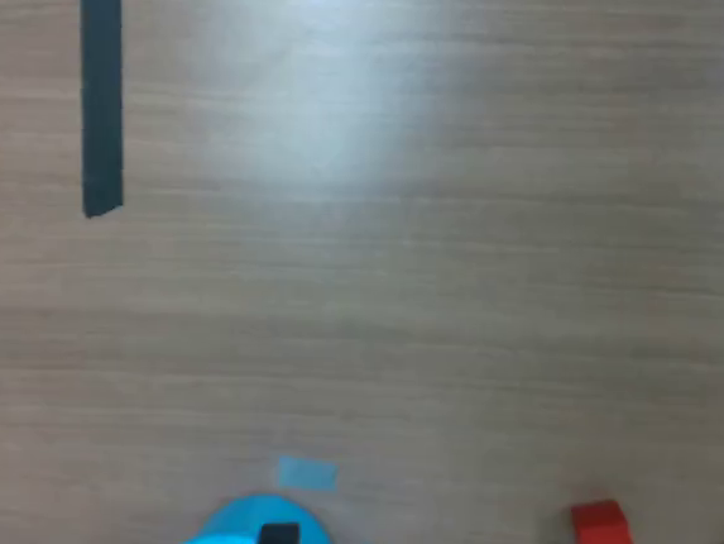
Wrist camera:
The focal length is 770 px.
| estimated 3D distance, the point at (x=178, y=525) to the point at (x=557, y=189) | 29 centimetres |
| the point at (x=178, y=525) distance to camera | 45 centimetres |
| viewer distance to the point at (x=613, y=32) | 40 centimetres |
